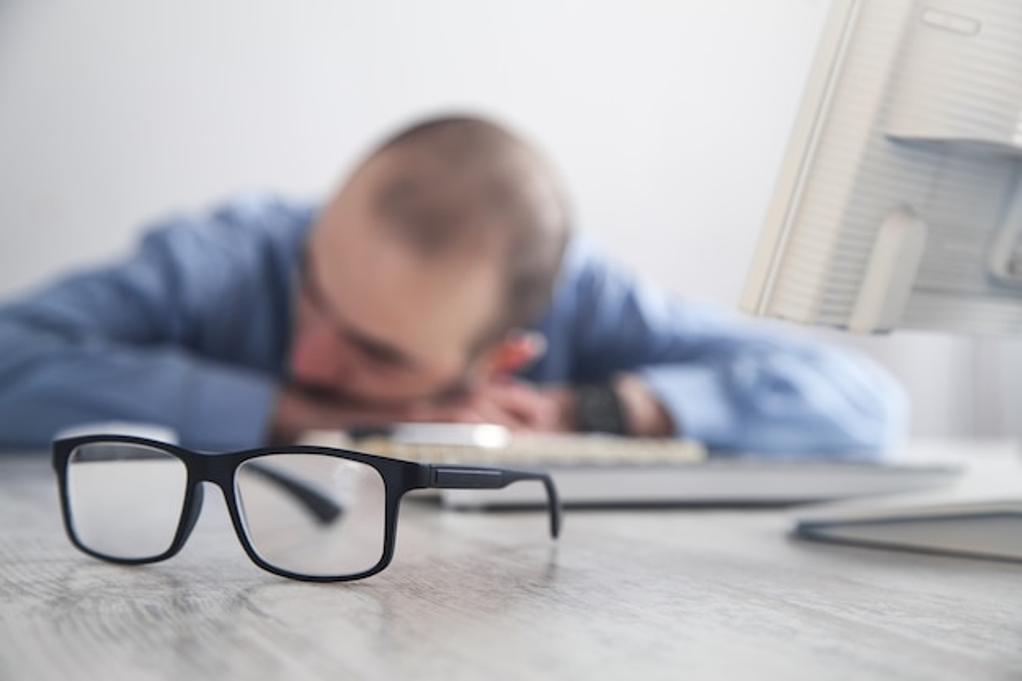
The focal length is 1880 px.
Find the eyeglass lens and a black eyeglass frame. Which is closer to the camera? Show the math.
Eyeglass lens: at (307, 528), depth ~ 70.3 cm
Black eyeglass frame: at (234, 459), depth ~ 58.2 cm
Comparison: 58.2 < 70.3
Answer: black eyeglass frame
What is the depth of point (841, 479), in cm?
91.0
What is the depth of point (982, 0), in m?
0.645
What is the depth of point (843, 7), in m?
0.640
